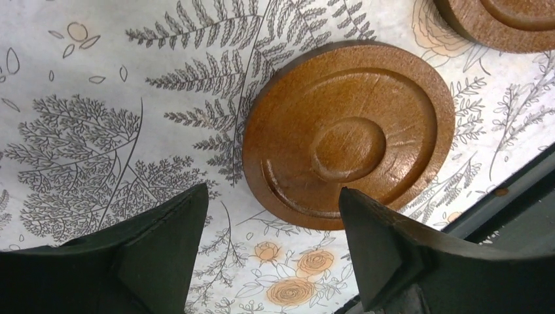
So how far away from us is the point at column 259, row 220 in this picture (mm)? I'd say 180 millimeters.
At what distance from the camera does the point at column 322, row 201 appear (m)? About 0.163 meters.
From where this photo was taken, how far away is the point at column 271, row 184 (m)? About 0.151 meters.
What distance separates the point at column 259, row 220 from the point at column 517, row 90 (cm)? About 16.0 centimeters, straight-line.
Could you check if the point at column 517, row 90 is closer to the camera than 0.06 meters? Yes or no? No
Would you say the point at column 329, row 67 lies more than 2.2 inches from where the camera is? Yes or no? Yes
